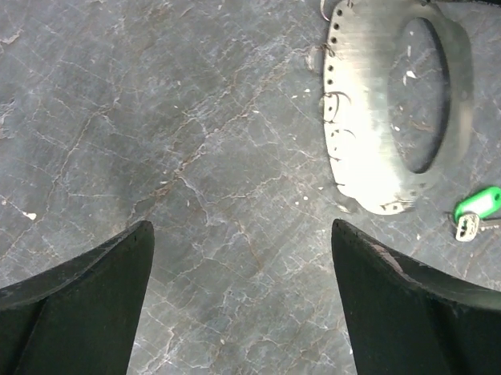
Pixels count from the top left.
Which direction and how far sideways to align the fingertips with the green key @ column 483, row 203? 19.9 cm right.
